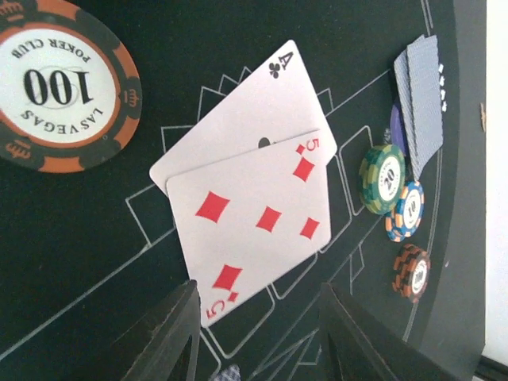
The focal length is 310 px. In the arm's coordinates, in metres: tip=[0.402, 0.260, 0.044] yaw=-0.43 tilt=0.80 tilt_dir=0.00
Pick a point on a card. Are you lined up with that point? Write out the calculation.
Card: at (251, 210)
Going straight down, the gripper lands at: (204, 270)
Gap right in the image ≈ 0.023 m
Gap up in the image ≈ 0.020 m
Image right, in the arm's axes = (cos(yaw), sin(yaw)) = (cos(-0.43), sin(-0.43)) = (0.909, -0.417)
Image up, in the arm's axes = (-sin(yaw), cos(yaw)) = (0.417, 0.909)
Move = gap right * image right + gap up * image up = 0.023 * (0.909, -0.417) + 0.020 * (0.417, 0.909) = (0.029, 0.009) m
Target = tip + move = (0.402, 0.260) + (0.029, 0.009) = (0.431, 0.269) m
Length of the move = sqrt(0.029^2 + 0.009^2) = 0.030 m
Lined up (within 0.02 m)? 0.030 >= 0.02, so no
